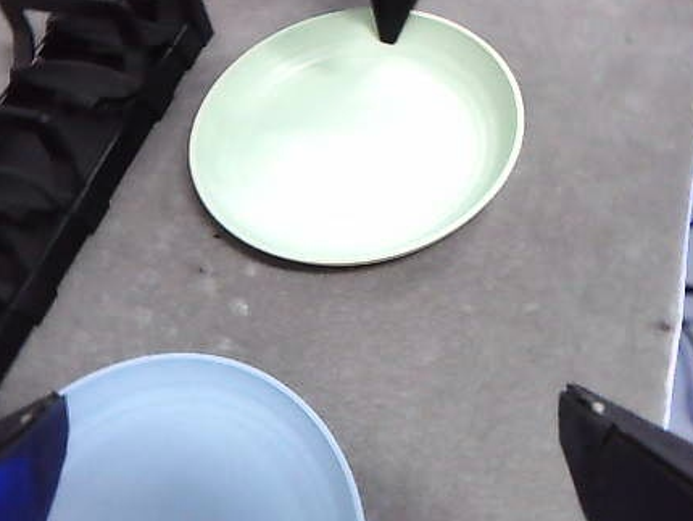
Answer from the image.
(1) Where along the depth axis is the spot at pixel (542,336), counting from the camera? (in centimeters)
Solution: 37.6 centimetres
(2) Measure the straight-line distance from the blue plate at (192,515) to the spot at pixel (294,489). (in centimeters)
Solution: 5.1 centimetres
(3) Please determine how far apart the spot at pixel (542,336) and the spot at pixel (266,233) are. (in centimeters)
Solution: 16.5 centimetres
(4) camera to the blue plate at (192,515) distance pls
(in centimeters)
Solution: 34.7 centimetres
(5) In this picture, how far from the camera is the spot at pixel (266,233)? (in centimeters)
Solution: 43.0 centimetres
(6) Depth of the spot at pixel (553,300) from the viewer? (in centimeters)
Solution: 38.5 centimetres
